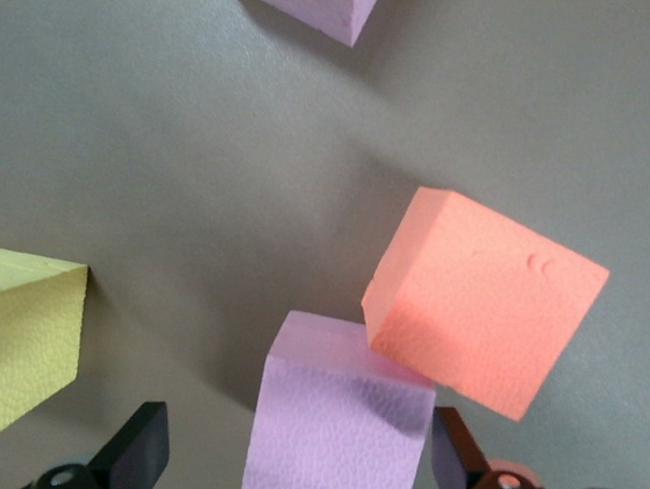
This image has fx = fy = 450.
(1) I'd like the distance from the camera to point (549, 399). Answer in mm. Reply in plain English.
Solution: I'd estimate 214 mm.
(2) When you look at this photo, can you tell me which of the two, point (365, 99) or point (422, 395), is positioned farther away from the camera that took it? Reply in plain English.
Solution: Point (365, 99) is the farther one.
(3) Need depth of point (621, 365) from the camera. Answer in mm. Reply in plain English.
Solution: Maybe 210 mm.
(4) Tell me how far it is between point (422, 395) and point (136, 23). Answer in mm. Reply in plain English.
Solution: Looks like 195 mm.
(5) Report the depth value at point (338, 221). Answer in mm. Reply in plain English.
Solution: Looks like 208 mm.
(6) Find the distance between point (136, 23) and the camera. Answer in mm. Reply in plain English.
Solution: The camera is 201 mm from point (136, 23).
